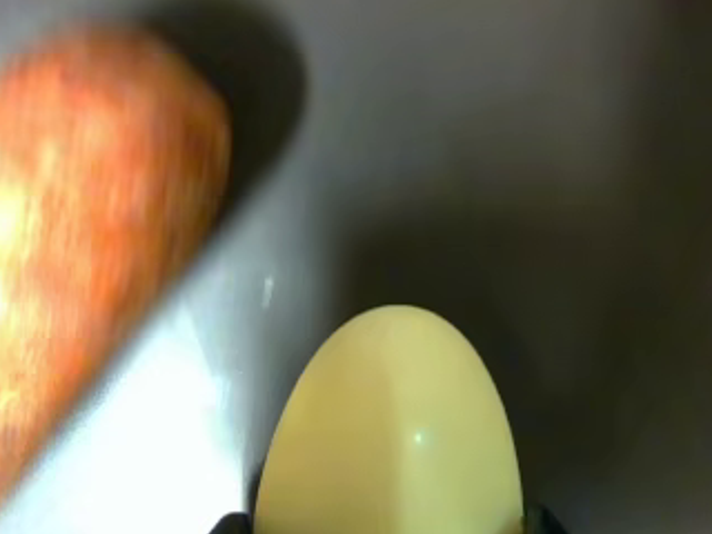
what depth is pixel x=127, y=270 at
[1] 2 centimeters
[2] 13 centimeters
[3] 4 centimeters
[4] 7 centimeters
=> [4]
what depth is pixel x=383, y=121 at
[1] 26 centimeters
[2] 9 centimeters
[3] 18 centimeters
[4] 12 centimeters
=> [2]
what depth is pixel x=87, y=497 at
[1] 3 centimeters
[2] 6 centimeters
[3] 17 centimeters
[4] 10 centimeters
=> [4]
what depth is pixel x=85, y=455 at
[1] 10 centimeters
[2] 6 centimeters
=> [1]
